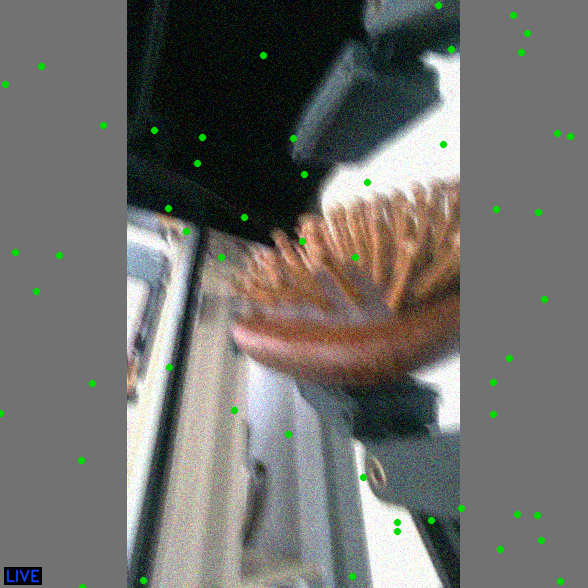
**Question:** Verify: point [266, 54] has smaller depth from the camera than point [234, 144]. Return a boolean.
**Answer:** true

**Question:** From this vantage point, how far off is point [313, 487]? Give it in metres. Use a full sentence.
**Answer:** In camera coordinates, point [313, 487] has a depth of 1.3 meters.

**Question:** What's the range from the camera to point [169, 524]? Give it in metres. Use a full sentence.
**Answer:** Point [169, 524] lies at roughly 1.0 meters from the camera.

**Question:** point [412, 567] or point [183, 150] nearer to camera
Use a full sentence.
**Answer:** Of point [412, 567] and point [183, 150], the camera is closer to point [412, 567].

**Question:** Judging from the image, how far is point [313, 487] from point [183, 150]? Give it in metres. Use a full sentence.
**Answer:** The distance separating point [313, 487] and point [183, 150] is roughly 1.5 meters.

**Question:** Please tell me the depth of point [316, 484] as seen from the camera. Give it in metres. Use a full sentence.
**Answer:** The depth at point [316, 484] is 1.3 meters.

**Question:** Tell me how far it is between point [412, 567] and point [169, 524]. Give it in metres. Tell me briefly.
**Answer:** Straight-line distance, point [412, 567] to point [169, 524]: 1.0 meters.

